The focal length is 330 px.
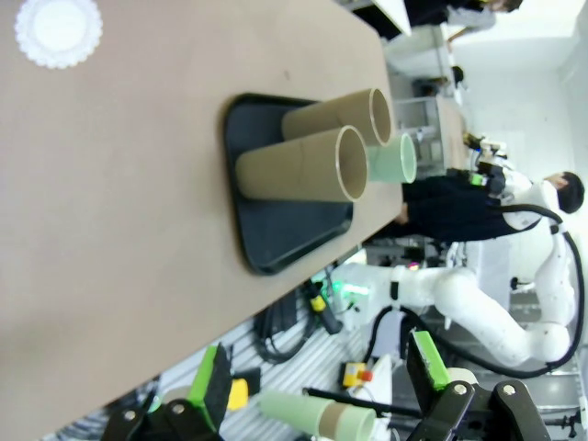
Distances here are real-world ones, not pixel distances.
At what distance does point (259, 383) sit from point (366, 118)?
0.570m

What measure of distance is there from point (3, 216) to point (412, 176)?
0.601 meters

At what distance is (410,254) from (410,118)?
2706 mm

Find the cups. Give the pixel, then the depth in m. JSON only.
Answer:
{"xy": [303, 165], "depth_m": 0.368}

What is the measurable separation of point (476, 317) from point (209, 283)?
690 mm

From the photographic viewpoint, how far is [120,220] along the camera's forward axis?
30.7cm

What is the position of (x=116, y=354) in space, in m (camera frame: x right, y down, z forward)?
(-0.180, 0.131, 0.293)

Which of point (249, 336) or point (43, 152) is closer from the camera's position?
point (43, 152)

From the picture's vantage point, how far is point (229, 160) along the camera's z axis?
0.422 metres

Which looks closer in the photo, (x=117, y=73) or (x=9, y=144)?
(x=9, y=144)

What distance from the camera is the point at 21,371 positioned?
207mm

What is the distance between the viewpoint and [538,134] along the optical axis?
3774 millimetres

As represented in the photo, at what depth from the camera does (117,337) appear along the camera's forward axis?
0.296 m

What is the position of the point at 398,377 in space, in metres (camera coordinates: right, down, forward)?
(1.211, 1.732, 3.461)

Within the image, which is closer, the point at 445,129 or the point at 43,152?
the point at 43,152

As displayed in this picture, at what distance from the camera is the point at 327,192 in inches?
14.55

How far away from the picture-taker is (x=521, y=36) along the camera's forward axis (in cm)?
261.3

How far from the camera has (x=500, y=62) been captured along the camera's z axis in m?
3.455
